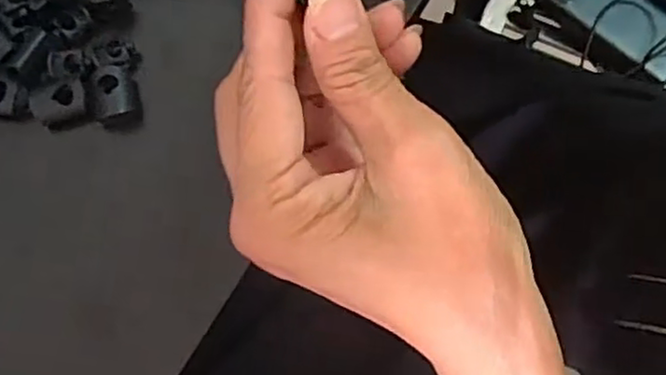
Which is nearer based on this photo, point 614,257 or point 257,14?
point 257,14

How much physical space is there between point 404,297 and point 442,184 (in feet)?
0.111

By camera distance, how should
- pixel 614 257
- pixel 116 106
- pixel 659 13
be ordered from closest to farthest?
pixel 116 106
pixel 614 257
pixel 659 13

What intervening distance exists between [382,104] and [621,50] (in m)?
0.592

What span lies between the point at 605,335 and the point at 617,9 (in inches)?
18.52

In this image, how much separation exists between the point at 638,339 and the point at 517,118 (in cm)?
19.9

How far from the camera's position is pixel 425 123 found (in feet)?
0.619

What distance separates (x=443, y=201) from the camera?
0.594ft

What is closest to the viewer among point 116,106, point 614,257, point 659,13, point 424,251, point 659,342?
point 424,251

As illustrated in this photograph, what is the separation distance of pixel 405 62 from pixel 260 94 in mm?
56

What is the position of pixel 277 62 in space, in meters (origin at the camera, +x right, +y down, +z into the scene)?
(-0.016, -0.035, 0.191)

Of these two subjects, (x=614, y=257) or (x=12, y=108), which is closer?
(x=12, y=108)

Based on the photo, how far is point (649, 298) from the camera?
31.9 centimetres

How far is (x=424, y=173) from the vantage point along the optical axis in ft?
0.596

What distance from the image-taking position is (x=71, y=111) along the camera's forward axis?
24.9cm

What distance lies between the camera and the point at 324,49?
0.195m

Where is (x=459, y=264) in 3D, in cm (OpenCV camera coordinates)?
(3.4, 2.1, 18.2)

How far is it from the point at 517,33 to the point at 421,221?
1.976ft

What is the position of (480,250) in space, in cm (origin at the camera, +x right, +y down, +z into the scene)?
(4.0, 1.7, 18.3)

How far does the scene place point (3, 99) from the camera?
0.817 ft

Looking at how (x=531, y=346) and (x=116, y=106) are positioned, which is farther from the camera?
(x=116, y=106)

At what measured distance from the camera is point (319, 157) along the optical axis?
0.223m

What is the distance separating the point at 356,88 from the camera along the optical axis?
7.56 inches
